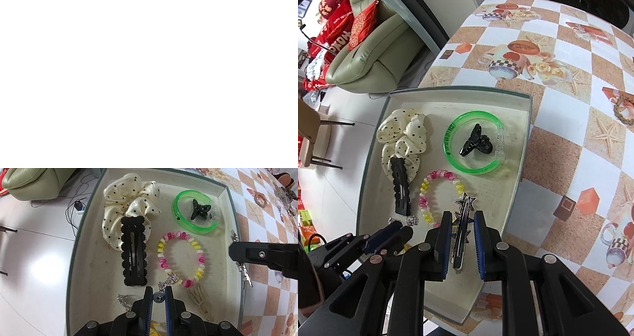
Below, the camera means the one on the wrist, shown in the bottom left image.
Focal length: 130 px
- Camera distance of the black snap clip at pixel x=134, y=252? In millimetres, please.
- 146 mm
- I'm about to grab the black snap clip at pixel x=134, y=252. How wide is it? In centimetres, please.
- 2.6 cm
